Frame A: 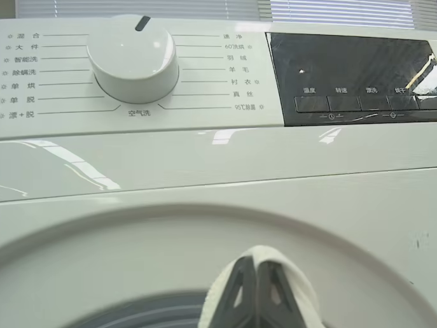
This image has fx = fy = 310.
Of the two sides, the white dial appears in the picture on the left.
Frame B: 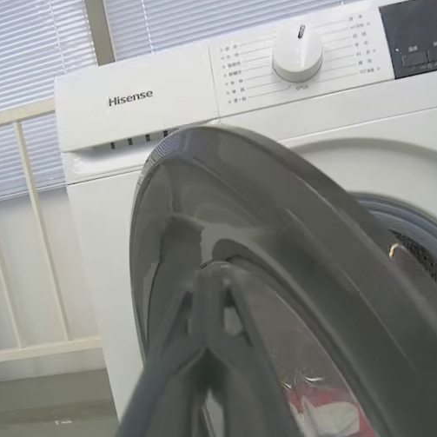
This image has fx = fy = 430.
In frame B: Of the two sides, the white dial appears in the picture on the right.
